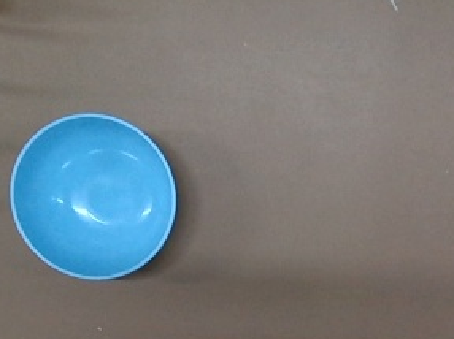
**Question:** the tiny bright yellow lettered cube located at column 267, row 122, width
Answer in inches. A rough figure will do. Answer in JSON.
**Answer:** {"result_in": null}

